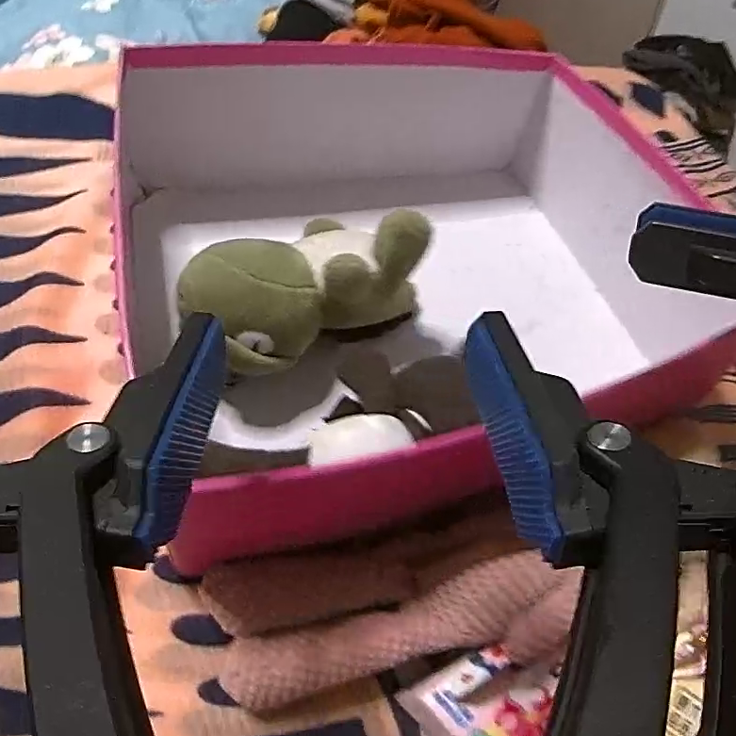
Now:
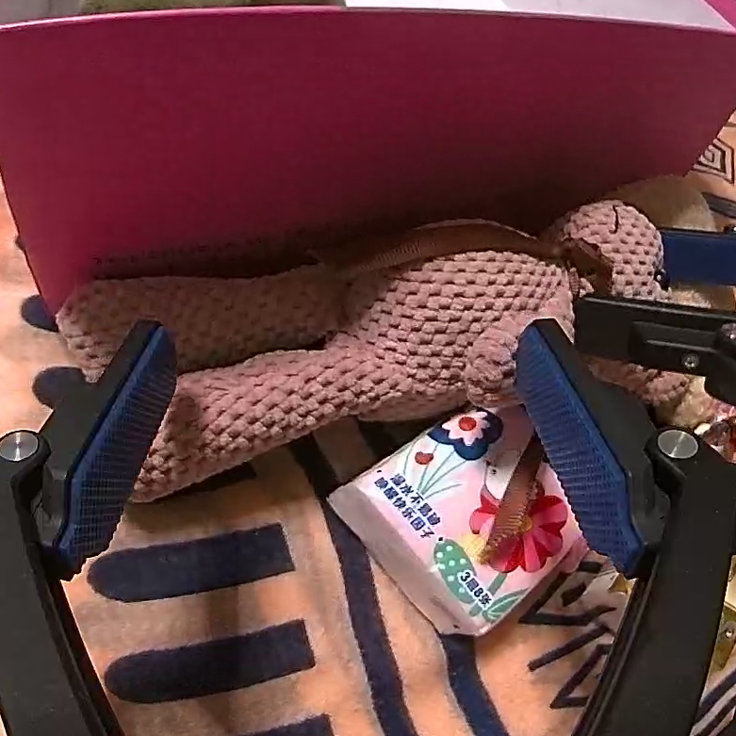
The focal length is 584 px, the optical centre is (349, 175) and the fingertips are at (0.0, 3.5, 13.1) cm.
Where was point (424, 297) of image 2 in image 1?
[475, 585]
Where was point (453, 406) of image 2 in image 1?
[489, 641]
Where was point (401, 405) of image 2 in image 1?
[453, 645]
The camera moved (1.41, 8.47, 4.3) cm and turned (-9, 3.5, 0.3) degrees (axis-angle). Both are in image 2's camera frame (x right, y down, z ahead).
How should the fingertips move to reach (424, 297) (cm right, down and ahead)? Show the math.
Same point in image 1: (475, 585)
Lens distortion: too large to triangulate
Depth by eye ≈ 14.4 cm
Right of the camera = (x - centre x) * depth / focal length = (424 - 349) * 14.4 / 584 = 1.8 cm
Down from the camera = (y - centre y) * depth / focal length = (297 - 175) * 14.4 / 584 = 3.0 cm
From the fingertips = (right, down, depth) - fingertips = (1.8, 3.0, 14.4) - (0.0, 3.5, 13.1) = (1.8, -0.5, 1.3) cm
Would closing now pinch that exact spot? maybe
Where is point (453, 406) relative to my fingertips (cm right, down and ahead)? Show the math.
Same point in image 1: (489, 641)
Lens distortion: too large to triangulate
Depth by eye ≈ 14.9 cm
Right of the camera ≈ 2.9 cm
Down from the camera ≈ 6.3 cm
From the fingertips = (right, down, depth) - fingertips = (2.9, 6.3, 14.9) - (0.0, 3.5, 13.1) = (2.9, 2.8, 1.8) cm
Would closing now pinch that exact spot? no
